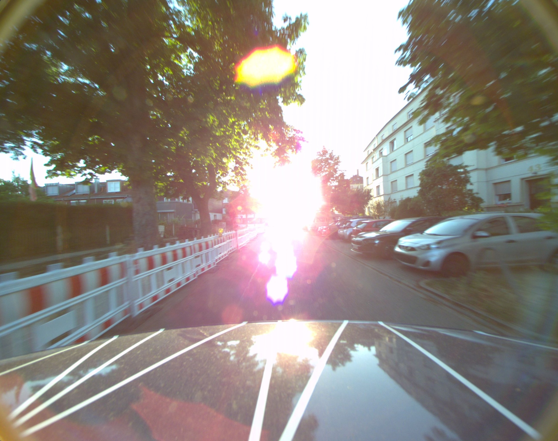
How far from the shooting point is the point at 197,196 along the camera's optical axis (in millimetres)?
12403

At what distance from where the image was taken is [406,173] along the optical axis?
2584 cm

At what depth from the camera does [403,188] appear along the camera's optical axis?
2667 cm

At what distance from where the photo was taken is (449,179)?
14.5 m

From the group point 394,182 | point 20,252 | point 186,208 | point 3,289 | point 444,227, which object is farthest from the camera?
point 394,182

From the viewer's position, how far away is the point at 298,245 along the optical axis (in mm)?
13317

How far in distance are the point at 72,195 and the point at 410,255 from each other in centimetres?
4521

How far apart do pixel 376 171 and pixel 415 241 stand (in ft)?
103

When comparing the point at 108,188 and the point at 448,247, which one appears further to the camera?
the point at 108,188

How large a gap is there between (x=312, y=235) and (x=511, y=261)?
15.6 m

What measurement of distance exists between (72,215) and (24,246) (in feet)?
7.07

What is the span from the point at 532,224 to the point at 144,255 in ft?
36.1

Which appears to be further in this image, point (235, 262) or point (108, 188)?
point (108, 188)

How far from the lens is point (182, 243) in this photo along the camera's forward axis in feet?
37.4

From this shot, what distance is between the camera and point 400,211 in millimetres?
17783

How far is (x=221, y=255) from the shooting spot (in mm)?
7880

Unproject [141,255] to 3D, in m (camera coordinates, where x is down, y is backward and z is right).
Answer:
(1.10, -6.64, -4.70)

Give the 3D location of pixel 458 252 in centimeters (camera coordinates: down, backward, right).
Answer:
(69, -463, 422)

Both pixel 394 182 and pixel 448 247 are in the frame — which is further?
pixel 394 182

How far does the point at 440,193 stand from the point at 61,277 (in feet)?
68.5

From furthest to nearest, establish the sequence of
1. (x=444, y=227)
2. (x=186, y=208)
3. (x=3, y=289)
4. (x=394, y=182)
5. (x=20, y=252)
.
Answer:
(x=394, y=182) > (x=186, y=208) > (x=20, y=252) > (x=444, y=227) > (x=3, y=289)

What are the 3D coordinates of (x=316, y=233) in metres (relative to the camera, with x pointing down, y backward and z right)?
(1.14, -20.33, 3.79)

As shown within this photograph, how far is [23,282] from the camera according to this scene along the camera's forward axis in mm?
4736
